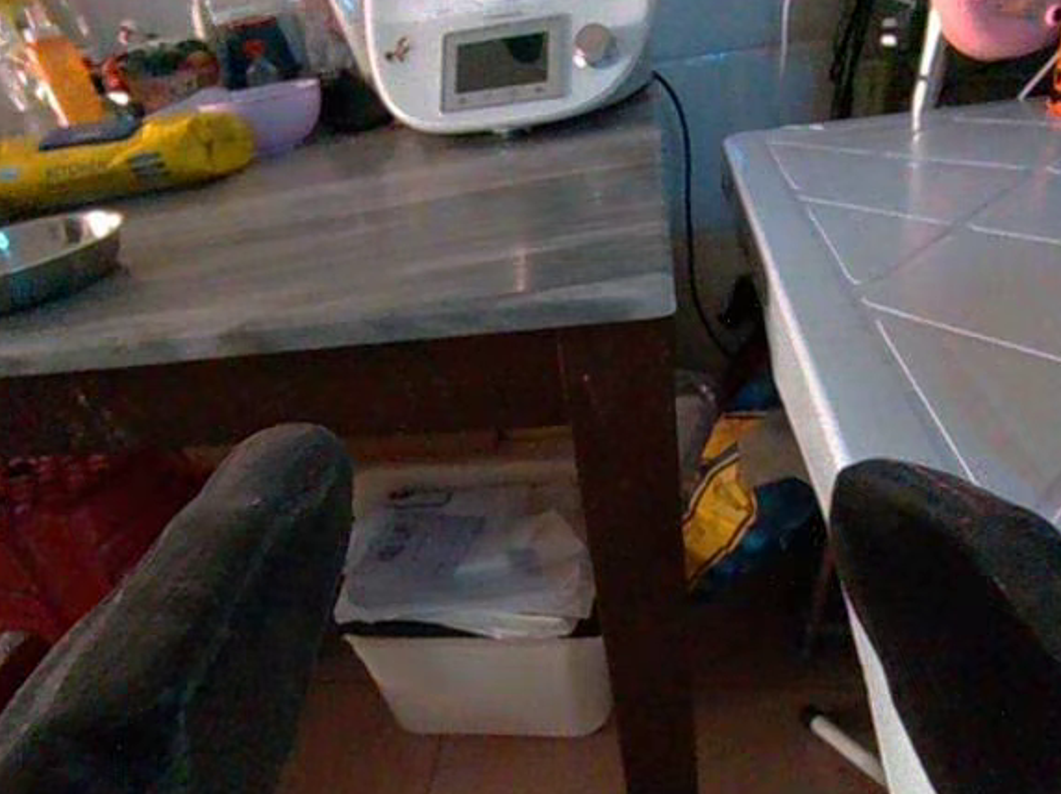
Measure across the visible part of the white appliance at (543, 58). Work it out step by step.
Physical span ≈ 27.1 cm
Endpoints: (369, 58), (647, 58)
Span in pixels = 647 − 369 = 278 px
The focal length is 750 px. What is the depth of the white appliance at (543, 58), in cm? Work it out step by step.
Depth = focal length × physical span / span in pixels = 750 × 27.1 / 278 = 73.1 cm
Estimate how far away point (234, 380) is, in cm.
44.2
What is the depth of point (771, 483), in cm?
73.9
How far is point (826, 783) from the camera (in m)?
0.853
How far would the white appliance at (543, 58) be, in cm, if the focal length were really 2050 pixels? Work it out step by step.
Depth = focal length × physical span / span in pixels = 2050 × 27.1 / 278 = 199.8 cm
